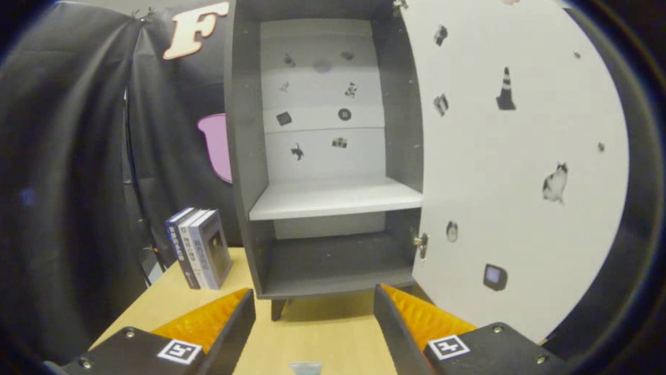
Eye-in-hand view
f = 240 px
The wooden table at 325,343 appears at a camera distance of 42.6 centimetres.
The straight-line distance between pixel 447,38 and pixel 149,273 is 136.5 centimetres.
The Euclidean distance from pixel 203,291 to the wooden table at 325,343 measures 43.3 centimetres.
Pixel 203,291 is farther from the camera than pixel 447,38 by 34.0 centimetres.
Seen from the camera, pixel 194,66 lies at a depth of 68.7 centimetres.
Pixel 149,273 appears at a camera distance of 80.5 centimetres.
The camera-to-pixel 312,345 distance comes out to 42.0 centimetres.
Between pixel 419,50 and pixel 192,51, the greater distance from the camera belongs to pixel 192,51.
